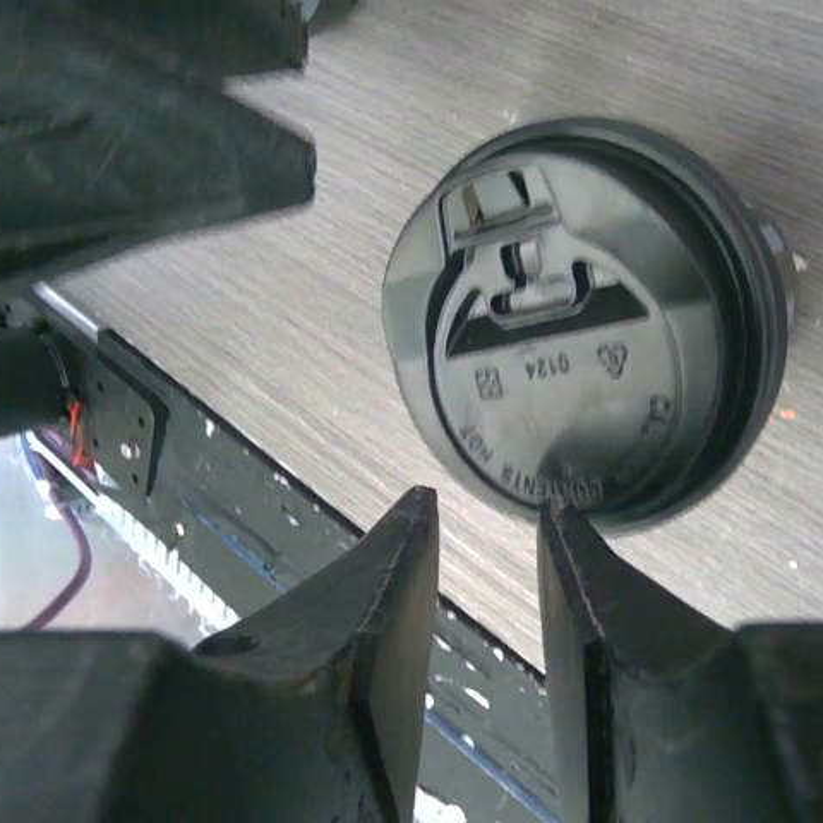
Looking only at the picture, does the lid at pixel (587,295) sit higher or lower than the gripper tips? higher
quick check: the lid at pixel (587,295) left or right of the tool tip right
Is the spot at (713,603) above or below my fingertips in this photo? below
